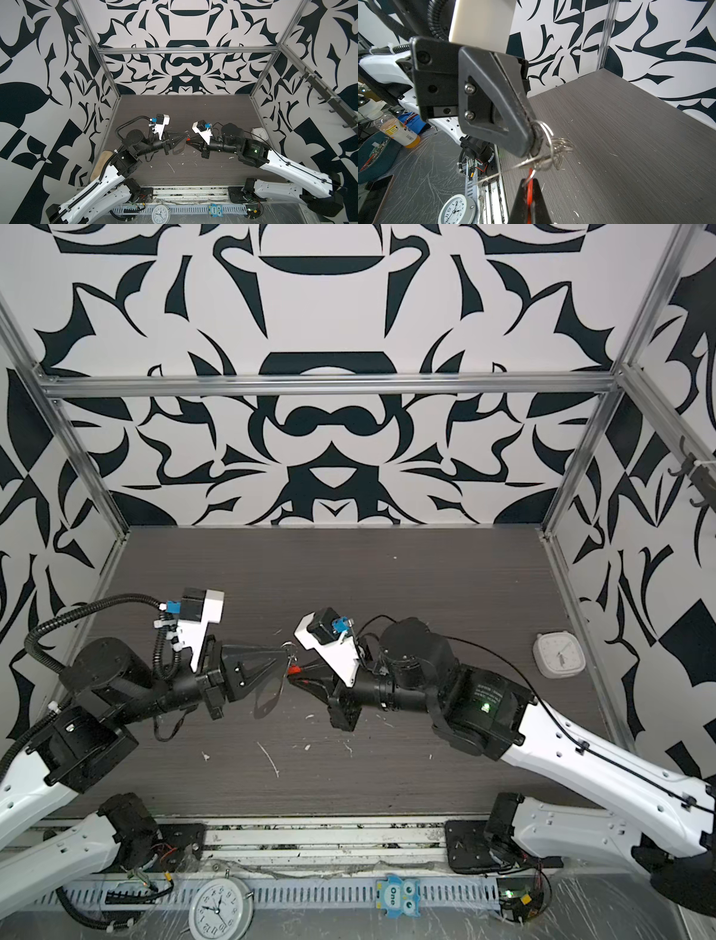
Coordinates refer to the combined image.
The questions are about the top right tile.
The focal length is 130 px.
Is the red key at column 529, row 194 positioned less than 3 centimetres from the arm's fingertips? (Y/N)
Y.
